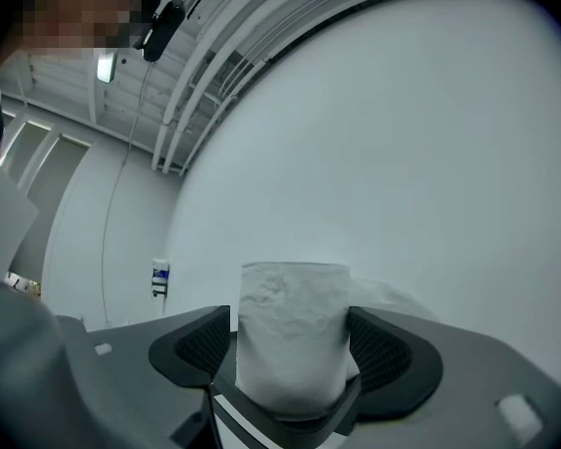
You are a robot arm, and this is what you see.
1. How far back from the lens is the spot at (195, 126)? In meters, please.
1.290 m
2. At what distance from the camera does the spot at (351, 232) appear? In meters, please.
0.128 m
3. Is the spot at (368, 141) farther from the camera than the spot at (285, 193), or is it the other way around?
The spot at (285, 193)
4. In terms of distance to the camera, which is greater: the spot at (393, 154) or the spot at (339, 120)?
The spot at (339, 120)
